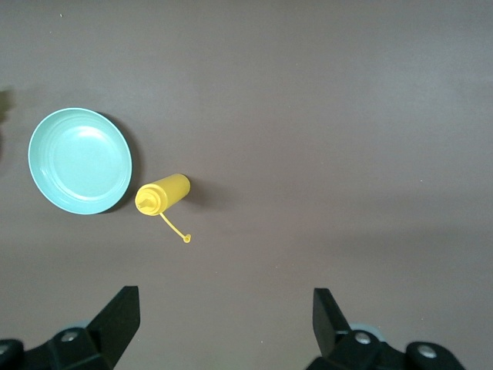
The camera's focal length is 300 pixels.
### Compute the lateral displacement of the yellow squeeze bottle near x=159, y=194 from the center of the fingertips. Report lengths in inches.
Left: 4.5 in.

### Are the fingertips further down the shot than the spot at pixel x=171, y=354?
No.

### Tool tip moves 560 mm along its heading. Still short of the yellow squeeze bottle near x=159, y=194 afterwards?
No.

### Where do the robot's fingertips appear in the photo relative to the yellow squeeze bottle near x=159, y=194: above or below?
Below.

